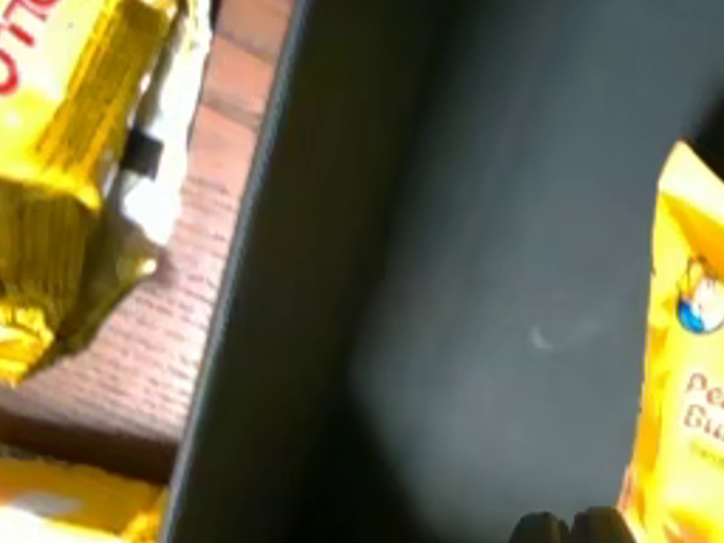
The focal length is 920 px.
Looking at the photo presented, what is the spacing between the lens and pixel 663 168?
0.17 meters

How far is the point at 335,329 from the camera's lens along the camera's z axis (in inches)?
7.26

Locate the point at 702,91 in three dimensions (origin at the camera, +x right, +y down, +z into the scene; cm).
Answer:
(6.6, -3.5, 16.9)

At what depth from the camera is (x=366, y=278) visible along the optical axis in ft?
0.62

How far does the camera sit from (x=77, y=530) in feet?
0.73

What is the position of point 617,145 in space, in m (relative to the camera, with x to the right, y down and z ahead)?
(0.051, -0.025, 0.177)

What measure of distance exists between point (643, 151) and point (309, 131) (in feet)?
0.26

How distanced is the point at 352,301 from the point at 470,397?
0.04 meters

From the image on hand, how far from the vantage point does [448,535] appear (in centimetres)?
21.6

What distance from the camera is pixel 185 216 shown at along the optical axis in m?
0.21

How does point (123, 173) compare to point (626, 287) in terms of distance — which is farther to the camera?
point (123, 173)

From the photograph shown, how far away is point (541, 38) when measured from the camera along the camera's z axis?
0.18m

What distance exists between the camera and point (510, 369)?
19.9 cm

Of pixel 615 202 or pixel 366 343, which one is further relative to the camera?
pixel 366 343

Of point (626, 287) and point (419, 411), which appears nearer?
point (626, 287)

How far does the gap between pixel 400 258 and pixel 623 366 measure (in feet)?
0.17

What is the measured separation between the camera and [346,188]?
0.500 ft

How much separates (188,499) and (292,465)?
0.180 ft

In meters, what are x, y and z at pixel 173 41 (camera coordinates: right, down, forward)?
(-0.038, -0.048, 0.202)

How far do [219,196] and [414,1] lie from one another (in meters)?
0.08

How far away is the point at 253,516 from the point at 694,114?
11.3cm
